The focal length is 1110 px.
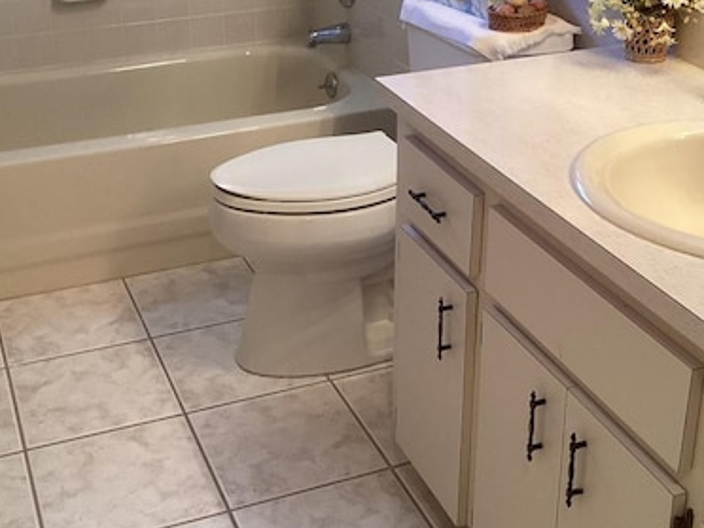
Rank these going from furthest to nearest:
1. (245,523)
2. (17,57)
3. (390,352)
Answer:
(17,57) → (390,352) → (245,523)

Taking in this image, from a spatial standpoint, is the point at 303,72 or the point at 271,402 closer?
the point at 271,402

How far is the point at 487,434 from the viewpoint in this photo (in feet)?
5.86

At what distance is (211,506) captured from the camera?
218cm

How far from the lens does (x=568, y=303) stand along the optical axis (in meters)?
1.48

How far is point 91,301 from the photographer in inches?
114

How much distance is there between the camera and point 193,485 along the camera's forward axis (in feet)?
7.31

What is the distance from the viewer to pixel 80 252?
116 inches

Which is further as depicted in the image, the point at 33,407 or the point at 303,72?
the point at 303,72

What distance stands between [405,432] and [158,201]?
1153 millimetres

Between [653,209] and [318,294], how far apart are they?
1056 millimetres

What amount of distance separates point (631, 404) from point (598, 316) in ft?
0.37

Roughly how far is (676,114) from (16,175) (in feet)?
5.68

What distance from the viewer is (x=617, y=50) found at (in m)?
2.02

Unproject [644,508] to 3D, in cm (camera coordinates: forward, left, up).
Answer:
(140, -36, -30)

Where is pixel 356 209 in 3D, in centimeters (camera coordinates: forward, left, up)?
(237, -1, 12)

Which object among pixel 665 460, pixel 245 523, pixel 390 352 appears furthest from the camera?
pixel 390 352

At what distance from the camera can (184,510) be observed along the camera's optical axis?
2.16 metres

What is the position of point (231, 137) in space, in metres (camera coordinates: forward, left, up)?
(2.98, 0.33, 0.34)

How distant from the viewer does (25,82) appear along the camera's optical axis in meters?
3.34

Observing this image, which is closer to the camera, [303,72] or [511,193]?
[511,193]

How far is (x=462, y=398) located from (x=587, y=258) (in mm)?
527

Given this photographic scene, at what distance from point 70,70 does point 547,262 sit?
2281 mm
